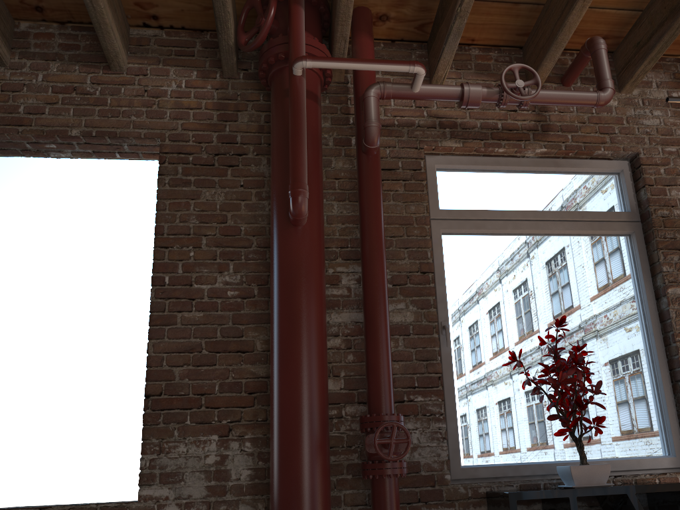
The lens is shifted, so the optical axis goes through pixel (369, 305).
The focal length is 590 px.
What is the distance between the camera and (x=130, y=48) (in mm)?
3194

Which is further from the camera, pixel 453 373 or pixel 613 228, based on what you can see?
pixel 613 228

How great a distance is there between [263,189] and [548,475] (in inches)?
81.3

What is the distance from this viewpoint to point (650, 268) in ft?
11.0

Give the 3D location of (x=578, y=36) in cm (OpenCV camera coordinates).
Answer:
(124, -159, 347)

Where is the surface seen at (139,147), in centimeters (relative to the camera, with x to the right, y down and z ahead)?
(-124, -85, 314)

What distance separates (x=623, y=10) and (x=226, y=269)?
2632mm

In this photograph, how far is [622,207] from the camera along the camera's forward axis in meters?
3.43

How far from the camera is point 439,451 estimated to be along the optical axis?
2.80 metres

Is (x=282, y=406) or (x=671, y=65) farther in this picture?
(x=671, y=65)

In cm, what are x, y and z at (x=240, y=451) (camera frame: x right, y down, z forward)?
(-59, 67, 268)

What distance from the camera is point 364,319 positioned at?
2.72 meters

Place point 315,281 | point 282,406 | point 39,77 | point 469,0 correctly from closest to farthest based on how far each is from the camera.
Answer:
point 282,406, point 315,281, point 469,0, point 39,77

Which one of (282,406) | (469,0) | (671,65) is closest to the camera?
(282,406)

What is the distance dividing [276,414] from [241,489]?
0.43 metres

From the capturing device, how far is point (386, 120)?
3.28 meters

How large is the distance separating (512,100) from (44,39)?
98.6 inches

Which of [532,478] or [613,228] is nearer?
[532,478]

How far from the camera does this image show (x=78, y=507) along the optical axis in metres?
2.53

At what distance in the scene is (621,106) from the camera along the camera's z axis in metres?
3.53

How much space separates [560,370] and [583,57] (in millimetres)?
1773

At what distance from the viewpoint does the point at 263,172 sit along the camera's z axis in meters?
3.09

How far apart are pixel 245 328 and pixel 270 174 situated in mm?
764
